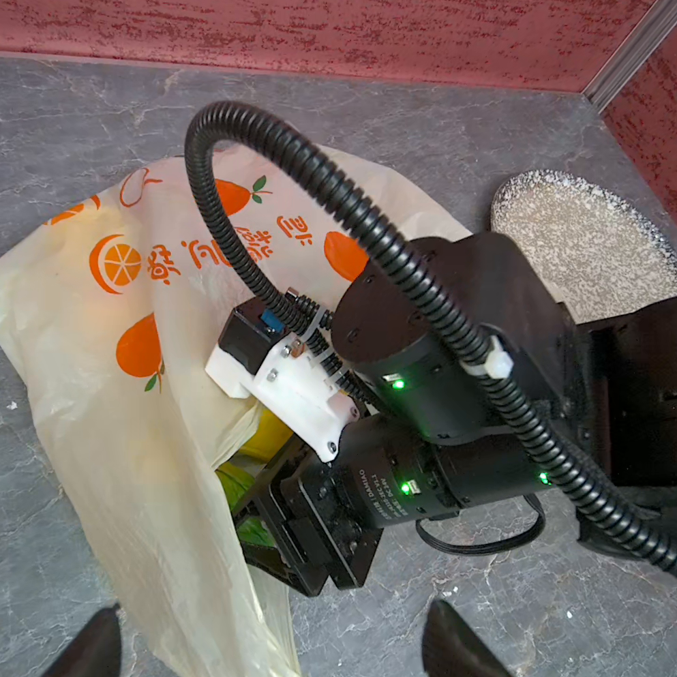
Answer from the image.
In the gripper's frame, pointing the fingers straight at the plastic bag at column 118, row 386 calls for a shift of 88 millimeters to the left and 41 millimeters down.
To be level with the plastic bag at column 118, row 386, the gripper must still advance 168 millimeters.
